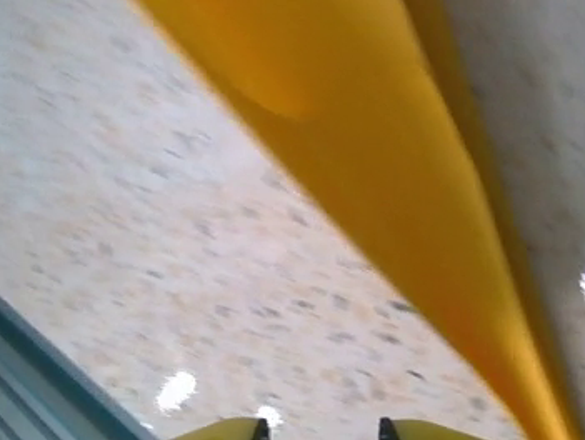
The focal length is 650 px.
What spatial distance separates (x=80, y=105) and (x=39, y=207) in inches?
2.40

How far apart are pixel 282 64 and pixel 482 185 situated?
55 millimetres

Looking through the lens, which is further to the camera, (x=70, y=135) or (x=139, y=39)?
(x=70, y=135)

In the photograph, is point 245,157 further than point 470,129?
Yes

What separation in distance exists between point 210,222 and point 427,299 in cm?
7.2

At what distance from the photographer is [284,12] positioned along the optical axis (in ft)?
0.472

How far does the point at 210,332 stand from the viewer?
197 mm

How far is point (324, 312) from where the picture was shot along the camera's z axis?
16.0cm

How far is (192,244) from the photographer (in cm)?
19.3

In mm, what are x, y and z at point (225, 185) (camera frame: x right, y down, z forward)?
(-18, -9, 175)

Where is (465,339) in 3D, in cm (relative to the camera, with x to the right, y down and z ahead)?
(3.5, 2.4, 13.0)

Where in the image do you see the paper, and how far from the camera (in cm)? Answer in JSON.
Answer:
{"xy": [314, 84], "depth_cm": 14.3}

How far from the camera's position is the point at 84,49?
0.210m

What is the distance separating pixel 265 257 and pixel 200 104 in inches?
1.75

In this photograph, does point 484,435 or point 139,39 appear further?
point 139,39

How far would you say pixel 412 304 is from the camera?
0.140 metres

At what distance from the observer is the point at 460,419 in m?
0.138

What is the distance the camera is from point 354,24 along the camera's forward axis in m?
0.131
